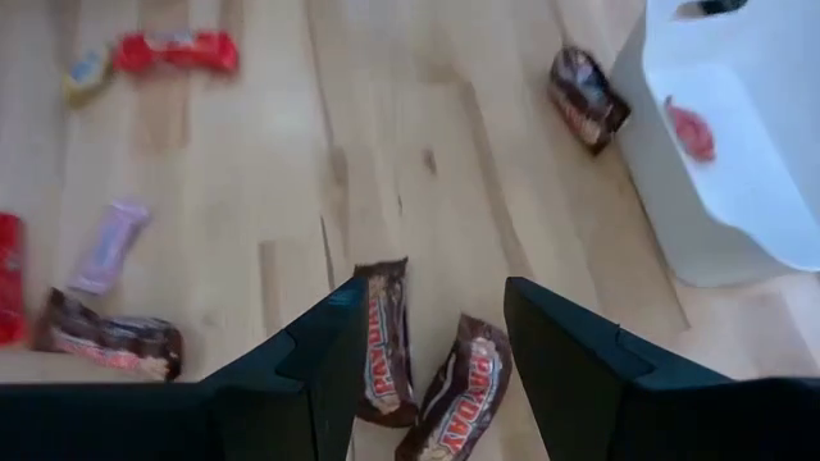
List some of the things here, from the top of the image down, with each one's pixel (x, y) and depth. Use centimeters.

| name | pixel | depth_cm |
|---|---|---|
| red candy bar | [137, 51] | 30.7 |
| white plastic bin | [752, 72] | 32.8 |
| brown candy bar | [582, 94] | 30.2 |
| pink candy bar | [99, 270] | 26.4 |
| brown candy bar | [150, 347] | 23.1 |
| brown candy bar | [465, 393] | 23.0 |
| brown candy bar | [387, 400] | 23.0 |

